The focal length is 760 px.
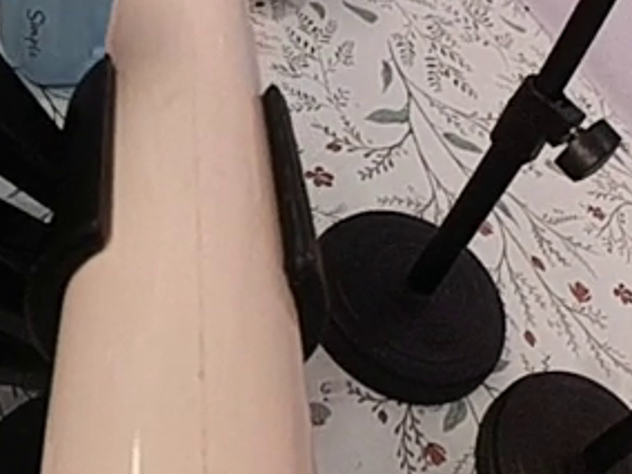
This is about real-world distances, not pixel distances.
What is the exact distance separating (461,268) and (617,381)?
11.9 cm

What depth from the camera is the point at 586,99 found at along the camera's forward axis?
0.625 metres

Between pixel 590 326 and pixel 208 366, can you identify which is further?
pixel 590 326

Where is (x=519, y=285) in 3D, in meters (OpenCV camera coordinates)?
(0.120, 0.027, 0.437)

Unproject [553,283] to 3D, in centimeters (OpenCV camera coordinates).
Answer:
(14.5, 2.6, 44.9)

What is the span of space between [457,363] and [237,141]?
0.273 m

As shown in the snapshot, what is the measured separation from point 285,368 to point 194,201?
0.083ft

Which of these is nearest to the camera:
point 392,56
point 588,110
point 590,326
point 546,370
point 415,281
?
point 415,281

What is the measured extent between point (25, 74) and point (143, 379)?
14.71 inches

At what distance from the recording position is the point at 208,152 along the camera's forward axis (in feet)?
0.348

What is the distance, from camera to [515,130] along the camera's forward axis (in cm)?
29.8

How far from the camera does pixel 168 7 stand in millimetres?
137

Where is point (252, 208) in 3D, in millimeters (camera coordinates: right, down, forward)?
(-9, -4, 103)

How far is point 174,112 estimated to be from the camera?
11.2 cm

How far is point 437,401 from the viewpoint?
0.358 metres

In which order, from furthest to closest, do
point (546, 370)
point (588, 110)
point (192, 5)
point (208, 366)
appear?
1. point (588, 110)
2. point (546, 370)
3. point (192, 5)
4. point (208, 366)

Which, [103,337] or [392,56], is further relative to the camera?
[392,56]

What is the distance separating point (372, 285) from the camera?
0.372m

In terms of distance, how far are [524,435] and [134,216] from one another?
0.970ft

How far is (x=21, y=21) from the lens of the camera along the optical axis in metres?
0.372

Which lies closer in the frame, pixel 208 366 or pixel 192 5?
pixel 208 366

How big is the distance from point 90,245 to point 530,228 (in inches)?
16.43

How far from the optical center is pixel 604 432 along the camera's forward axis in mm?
358
